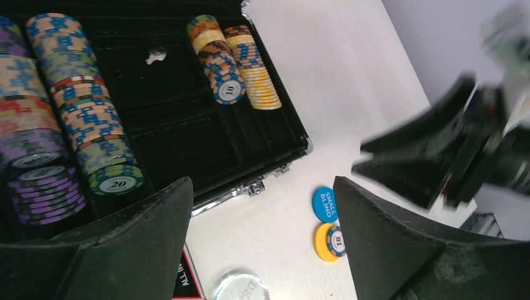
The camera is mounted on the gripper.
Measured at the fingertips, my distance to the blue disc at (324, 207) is 242 millimeters.
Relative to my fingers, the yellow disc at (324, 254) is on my right.
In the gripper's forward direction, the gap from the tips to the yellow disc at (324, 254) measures 35 millimeters.
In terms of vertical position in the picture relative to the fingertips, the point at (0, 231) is further down.
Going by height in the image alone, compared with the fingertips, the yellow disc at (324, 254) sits lower.
